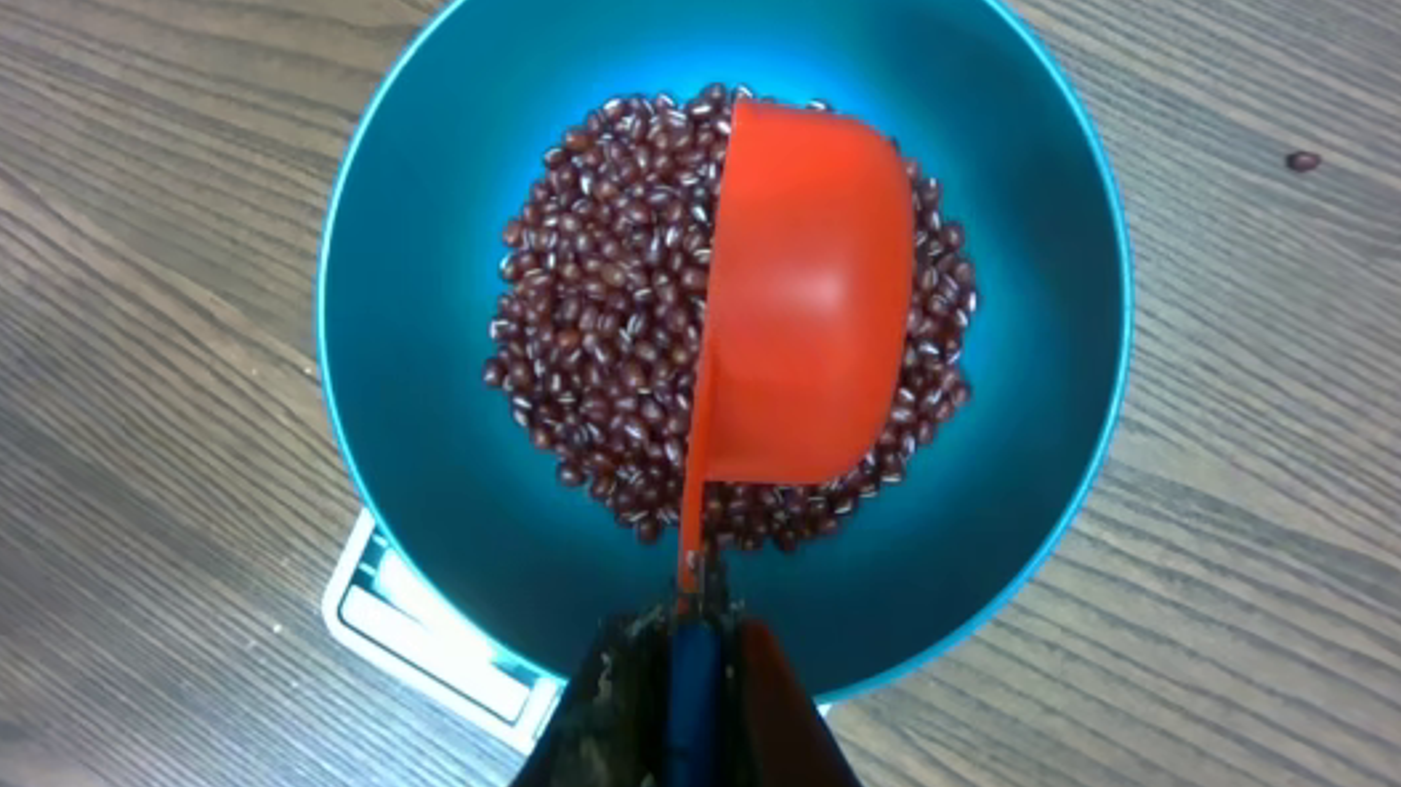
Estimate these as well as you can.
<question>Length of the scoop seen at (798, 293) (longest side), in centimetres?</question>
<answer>5.7</answer>
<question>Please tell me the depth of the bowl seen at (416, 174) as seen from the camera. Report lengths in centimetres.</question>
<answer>20.0</answer>
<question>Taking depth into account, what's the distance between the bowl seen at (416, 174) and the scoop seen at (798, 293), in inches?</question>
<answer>4.7</answer>
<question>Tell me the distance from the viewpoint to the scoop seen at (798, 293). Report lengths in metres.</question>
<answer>0.118</answer>
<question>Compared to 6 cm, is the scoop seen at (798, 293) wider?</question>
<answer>No.</answer>
